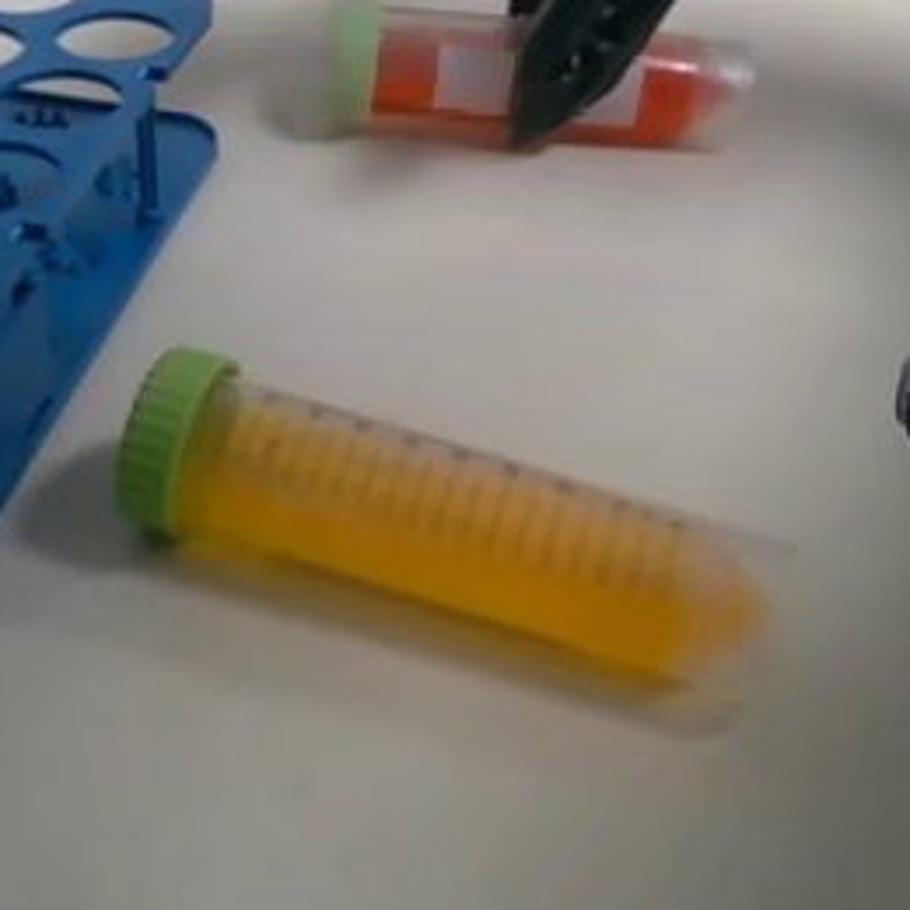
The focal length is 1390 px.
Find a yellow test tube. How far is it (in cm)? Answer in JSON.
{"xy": [229, 463], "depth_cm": 23.8}
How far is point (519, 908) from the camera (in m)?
0.199
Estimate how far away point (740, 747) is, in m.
0.222
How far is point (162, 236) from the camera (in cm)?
33.0
